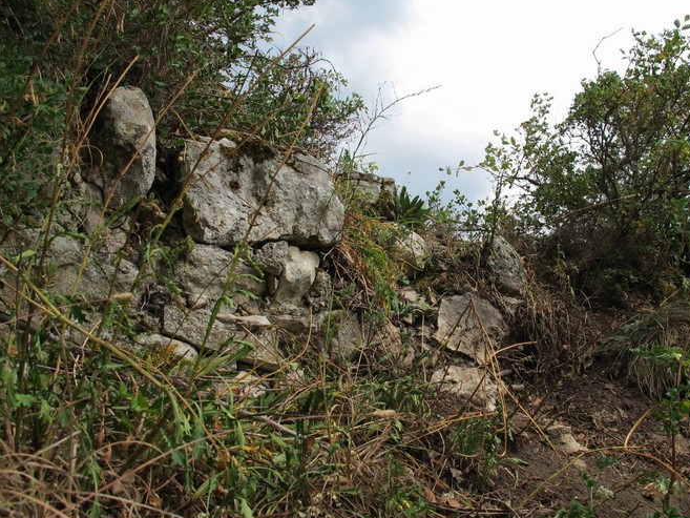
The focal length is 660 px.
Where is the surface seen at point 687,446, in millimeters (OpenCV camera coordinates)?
(2333, 1274, 4430)

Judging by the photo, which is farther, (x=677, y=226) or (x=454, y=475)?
(x=677, y=226)

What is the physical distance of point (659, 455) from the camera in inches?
164

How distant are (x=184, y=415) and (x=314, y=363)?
58.4 inches

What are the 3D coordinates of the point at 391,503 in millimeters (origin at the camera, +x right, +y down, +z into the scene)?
(192, 1017, 2742)

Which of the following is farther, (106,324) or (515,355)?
(515,355)

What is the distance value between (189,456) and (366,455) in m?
0.98

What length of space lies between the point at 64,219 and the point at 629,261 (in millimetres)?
4860

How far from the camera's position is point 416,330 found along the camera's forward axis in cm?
475

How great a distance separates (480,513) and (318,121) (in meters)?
3.51

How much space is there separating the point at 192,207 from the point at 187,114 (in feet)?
2.36

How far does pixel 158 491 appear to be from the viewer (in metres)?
2.34

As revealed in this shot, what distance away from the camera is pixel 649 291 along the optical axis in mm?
6043

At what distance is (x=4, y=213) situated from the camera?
3.17m

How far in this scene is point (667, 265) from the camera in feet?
19.6

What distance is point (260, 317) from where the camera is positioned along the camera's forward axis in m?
4.02

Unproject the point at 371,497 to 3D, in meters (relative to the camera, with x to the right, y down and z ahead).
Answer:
(0.11, 1.01, 2.80)

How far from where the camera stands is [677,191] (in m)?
6.00

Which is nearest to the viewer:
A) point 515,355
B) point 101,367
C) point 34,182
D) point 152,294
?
point 101,367

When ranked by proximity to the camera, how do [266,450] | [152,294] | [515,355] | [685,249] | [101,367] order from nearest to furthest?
[101,367] → [266,450] → [152,294] → [515,355] → [685,249]

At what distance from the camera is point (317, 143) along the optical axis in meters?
5.47

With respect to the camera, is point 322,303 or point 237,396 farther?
point 322,303

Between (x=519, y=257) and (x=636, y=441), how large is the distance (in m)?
1.85
